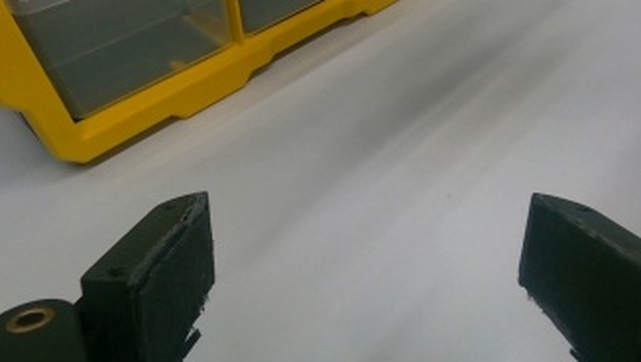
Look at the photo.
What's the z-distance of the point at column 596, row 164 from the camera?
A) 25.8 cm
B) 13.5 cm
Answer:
A) 25.8 cm
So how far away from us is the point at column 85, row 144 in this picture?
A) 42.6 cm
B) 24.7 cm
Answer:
B) 24.7 cm
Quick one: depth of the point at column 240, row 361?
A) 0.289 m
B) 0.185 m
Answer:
B) 0.185 m
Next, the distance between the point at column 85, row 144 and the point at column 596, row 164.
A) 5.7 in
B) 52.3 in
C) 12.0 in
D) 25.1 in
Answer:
C) 12.0 in
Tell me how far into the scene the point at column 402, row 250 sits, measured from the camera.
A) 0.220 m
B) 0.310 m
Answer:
A) 0.220 m
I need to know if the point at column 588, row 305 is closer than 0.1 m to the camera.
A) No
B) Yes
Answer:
B) Yes
